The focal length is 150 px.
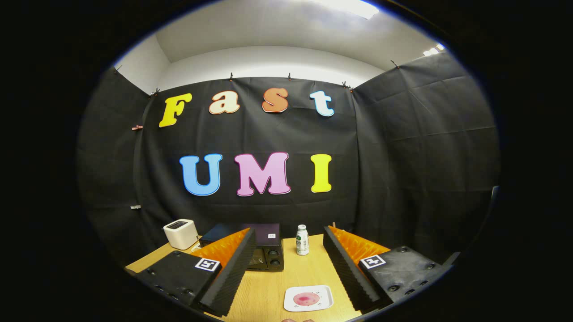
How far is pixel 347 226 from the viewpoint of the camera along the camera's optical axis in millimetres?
1047

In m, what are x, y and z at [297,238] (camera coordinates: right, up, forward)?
(0.037, -0.385, 0.610)

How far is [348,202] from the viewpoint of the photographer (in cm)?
106.8

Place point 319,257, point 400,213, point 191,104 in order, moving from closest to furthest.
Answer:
point 319,257 → point 400,213 → point 191,104

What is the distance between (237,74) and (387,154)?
5.159 ft

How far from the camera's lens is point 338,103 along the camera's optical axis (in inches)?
45.81

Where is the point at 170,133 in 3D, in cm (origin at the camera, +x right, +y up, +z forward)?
(-93.9, 30.4, 82.8)

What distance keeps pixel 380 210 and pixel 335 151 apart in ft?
2.091

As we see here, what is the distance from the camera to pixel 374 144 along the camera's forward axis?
1029mm

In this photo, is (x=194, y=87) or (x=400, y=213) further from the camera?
(x=194, y=87)

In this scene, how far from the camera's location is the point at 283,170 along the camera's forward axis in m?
0.988

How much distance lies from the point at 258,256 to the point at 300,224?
22.25 inches

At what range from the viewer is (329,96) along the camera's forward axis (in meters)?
1.150

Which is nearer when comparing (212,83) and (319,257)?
(319,257)

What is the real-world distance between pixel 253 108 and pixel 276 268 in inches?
44.22

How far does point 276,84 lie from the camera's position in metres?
1.056

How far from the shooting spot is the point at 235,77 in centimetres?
108.9
